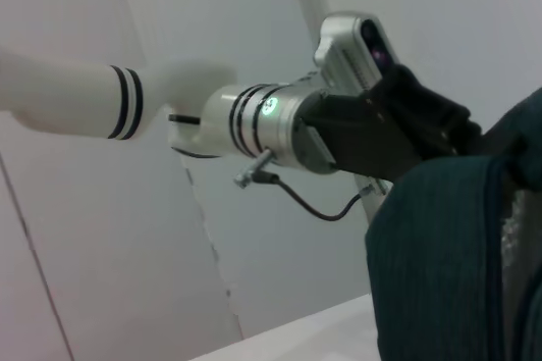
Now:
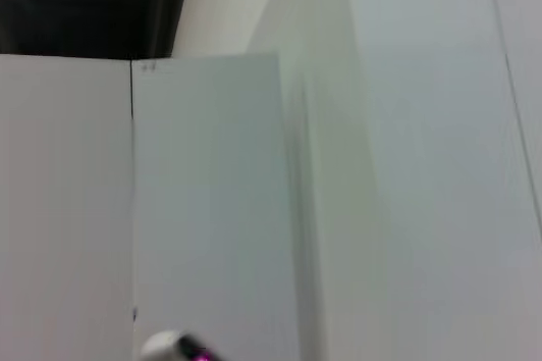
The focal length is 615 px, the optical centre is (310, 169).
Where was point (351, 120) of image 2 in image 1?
out of view
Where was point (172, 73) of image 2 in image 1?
out of view
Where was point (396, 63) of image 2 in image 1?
out of view
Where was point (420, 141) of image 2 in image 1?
out of view
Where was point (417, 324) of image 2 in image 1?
[435, 25]
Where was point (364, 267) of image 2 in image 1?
out of view
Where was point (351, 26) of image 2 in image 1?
out of view
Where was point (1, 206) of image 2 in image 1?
out of view
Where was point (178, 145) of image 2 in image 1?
out of view
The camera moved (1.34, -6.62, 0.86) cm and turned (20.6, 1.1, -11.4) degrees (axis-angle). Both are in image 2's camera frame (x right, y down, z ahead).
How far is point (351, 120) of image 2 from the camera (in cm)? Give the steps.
In image 1: out of view, so can't triangulate
Depth: about 105.3 cm
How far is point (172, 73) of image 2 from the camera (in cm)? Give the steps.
In image 1: out of view, so can't triangulate
Depth: about 130.9 cm
